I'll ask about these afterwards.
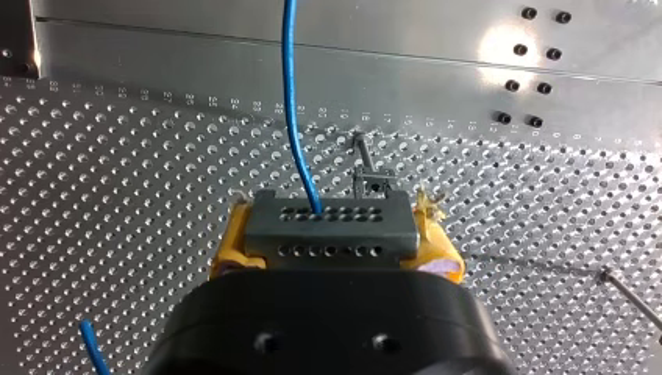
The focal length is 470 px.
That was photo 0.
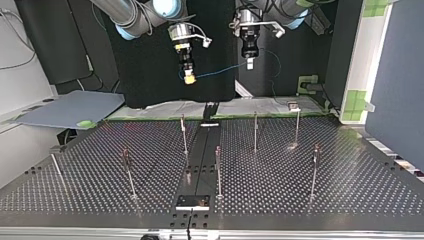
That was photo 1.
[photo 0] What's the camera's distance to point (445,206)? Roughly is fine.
466mm
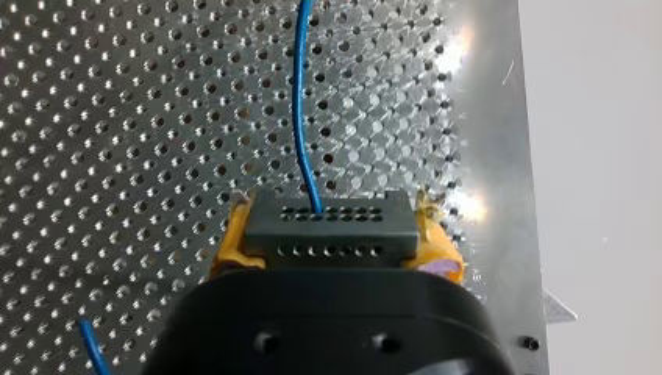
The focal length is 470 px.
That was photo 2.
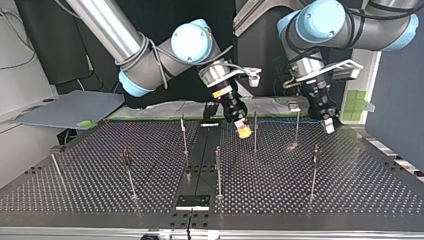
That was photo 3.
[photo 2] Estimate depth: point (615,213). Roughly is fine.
391mm
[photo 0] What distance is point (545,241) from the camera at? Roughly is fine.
481mm
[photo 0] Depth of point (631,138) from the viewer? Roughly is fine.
441mm
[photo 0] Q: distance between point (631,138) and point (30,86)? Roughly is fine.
551mm
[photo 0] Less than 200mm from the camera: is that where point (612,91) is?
No
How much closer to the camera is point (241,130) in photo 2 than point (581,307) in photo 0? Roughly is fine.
161mm
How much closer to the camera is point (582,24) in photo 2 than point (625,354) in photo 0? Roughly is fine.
155mm
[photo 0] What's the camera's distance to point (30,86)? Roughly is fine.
416mm
